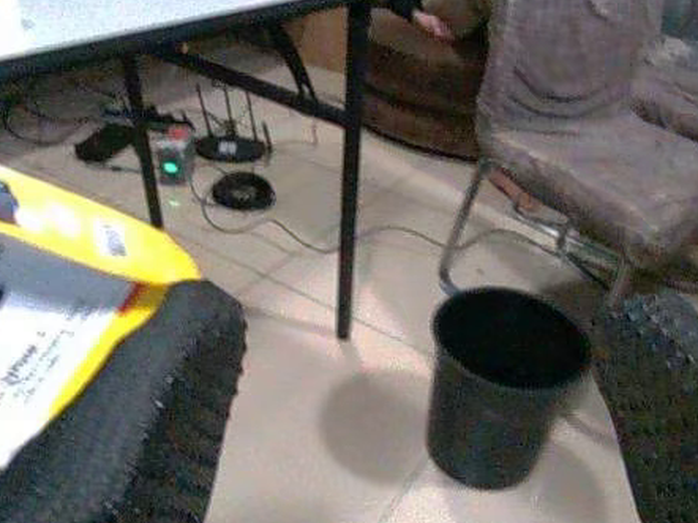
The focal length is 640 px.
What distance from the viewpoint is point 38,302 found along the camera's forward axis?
234 millimetres

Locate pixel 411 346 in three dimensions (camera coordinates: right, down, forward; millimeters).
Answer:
(126, 171, 1271)

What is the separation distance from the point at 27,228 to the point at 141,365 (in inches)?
6.29

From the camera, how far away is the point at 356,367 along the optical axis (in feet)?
4.006

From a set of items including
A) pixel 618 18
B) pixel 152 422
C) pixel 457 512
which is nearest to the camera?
pixel 152 422

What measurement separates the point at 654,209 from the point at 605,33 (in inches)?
17.77

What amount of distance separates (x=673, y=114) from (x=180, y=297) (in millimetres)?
1475

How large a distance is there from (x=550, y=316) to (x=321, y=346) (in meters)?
0.458

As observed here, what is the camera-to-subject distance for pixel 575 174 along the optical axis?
3.425 ft

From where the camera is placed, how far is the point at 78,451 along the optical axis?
0.063m

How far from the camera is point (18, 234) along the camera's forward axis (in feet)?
0.684

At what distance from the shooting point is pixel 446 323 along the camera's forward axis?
1.022 m

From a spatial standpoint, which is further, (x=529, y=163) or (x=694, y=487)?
(x=529, y=163)

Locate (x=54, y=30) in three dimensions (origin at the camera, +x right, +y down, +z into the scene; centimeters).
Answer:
(-26.3, -20.6, 58.3)

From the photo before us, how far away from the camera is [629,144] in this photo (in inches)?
45.76

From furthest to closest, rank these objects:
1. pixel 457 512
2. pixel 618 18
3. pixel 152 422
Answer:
pixel 618 18 → pixel 457 512 → pixel 152 422

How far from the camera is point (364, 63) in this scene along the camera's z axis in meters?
0.953

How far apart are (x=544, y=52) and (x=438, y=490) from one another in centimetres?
80.2

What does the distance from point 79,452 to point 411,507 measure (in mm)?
995

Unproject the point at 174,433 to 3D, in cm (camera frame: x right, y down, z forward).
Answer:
(-2.0, 1.9, 7.3)

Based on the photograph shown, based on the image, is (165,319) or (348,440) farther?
(348,440)

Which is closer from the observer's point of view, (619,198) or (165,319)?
(165,319)

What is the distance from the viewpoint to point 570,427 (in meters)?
1.121
